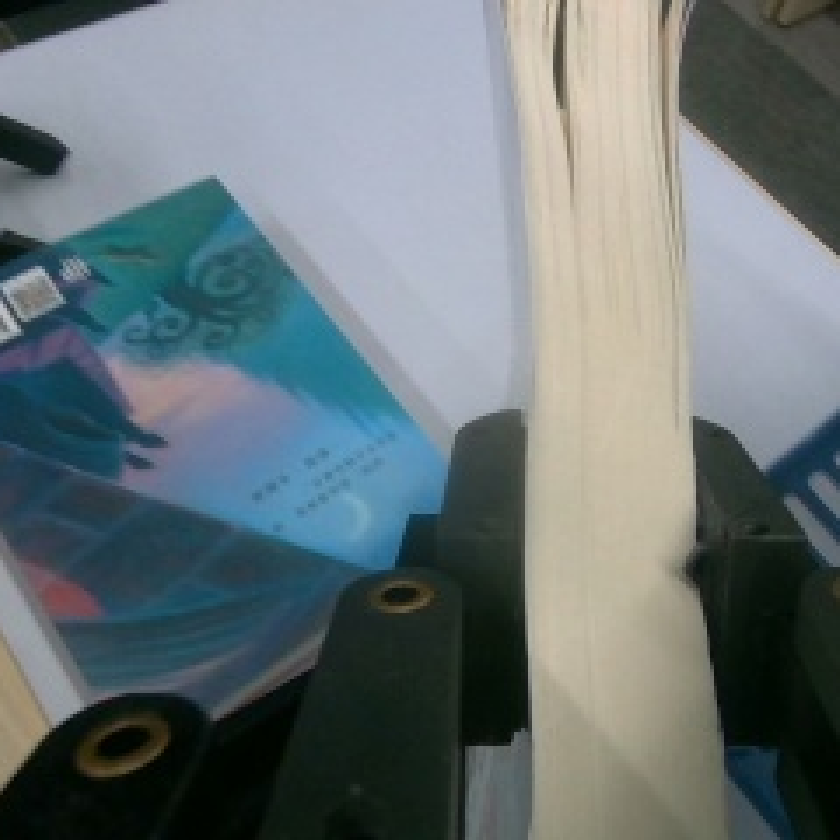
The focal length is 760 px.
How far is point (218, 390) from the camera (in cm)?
35.0
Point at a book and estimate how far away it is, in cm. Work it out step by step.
Pixel: (201, 463)
Edges: (5, 543), (362, 358)
Size in pixels = sqrt((362 - 5)^2 + (543 - 358)^2) = 402 px
True size ≈ 16.8 cm
Distance from the camera = focal length * true size / size in pixels = 760 * 16.8 / 402 = 31.8 cm
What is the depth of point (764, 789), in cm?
32.9
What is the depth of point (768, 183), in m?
1.443
